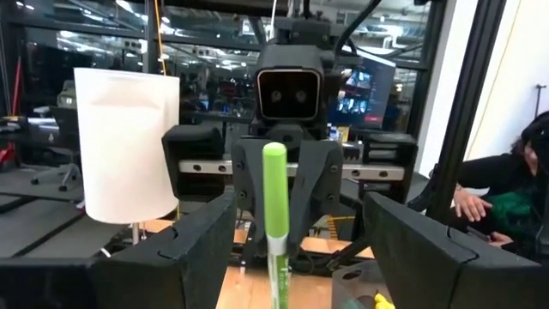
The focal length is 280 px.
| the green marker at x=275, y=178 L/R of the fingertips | Left |
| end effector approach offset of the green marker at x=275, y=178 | 1.9 cm |
